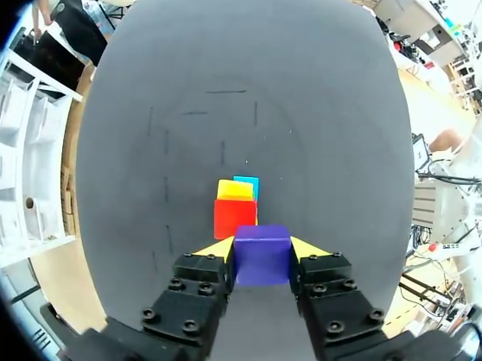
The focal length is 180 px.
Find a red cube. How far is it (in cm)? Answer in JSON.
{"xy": [236, 218], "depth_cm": 12.6}
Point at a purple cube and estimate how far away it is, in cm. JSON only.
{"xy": [263, 252], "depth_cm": 9.6}
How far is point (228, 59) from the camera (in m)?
0.251
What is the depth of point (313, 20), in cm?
27.8
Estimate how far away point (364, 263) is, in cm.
26.3
